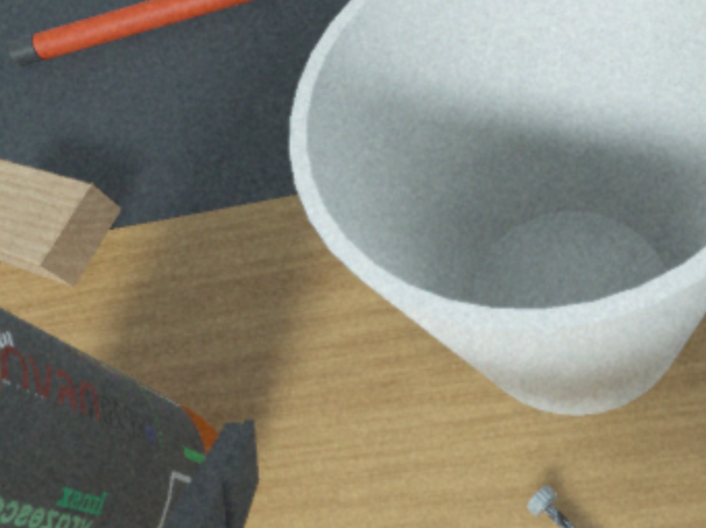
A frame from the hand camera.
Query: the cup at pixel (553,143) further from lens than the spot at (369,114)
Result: yes
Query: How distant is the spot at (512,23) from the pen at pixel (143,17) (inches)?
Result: 7.4
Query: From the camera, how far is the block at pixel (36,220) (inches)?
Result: 10.0
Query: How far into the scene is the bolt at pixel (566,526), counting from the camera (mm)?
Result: 180
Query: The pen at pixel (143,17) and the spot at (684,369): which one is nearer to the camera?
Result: spot at (684,369)
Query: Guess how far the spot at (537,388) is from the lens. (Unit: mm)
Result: 157
